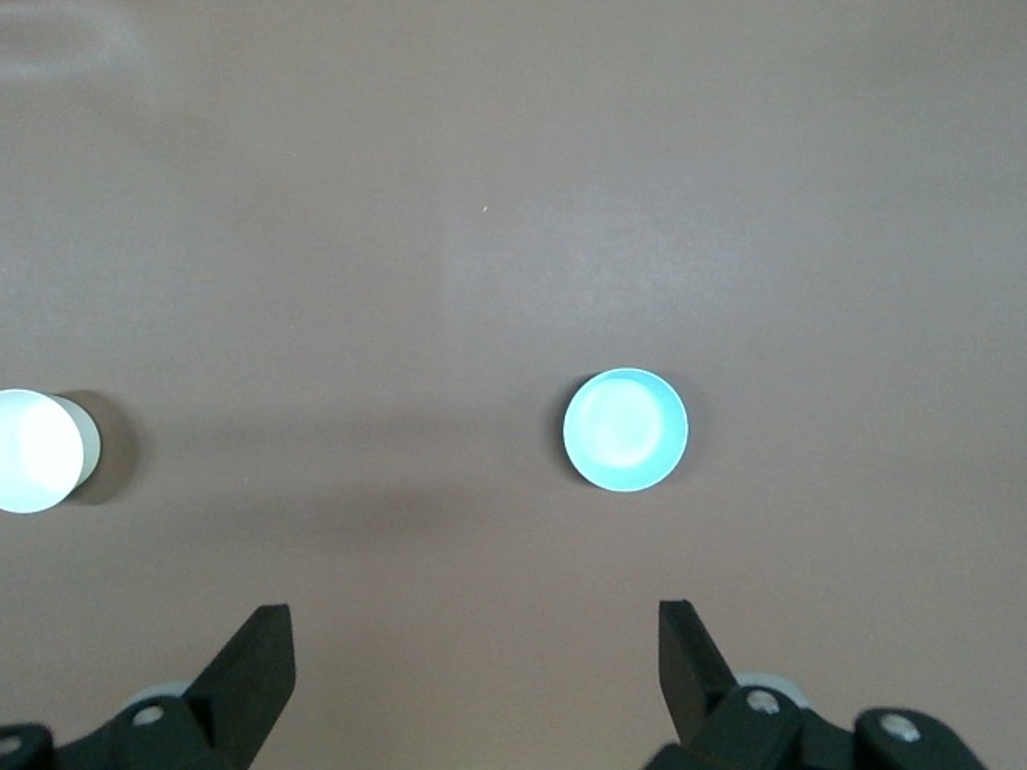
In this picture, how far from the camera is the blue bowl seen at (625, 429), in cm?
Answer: 63.6 cm.
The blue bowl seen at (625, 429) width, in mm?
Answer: 124 mm.
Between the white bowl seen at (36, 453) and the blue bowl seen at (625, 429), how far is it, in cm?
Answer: 58.4 cm.
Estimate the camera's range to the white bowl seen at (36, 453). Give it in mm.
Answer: 603 mm.
